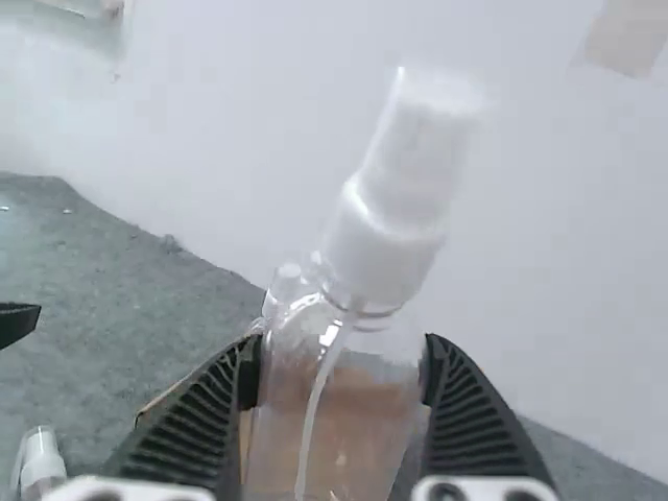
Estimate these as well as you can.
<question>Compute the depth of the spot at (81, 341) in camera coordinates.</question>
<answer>43.7 centimetres</answer>
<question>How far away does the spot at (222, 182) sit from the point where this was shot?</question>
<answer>62.4 centimetres</answer>
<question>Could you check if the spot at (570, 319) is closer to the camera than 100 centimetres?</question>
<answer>Yep</answer>
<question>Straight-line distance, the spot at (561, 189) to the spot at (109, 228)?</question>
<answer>57.0 centimetres</answer>
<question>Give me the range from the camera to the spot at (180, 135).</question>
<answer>63.3 centimetres</answer>
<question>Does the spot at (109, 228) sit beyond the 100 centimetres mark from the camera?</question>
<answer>Nope</answer>
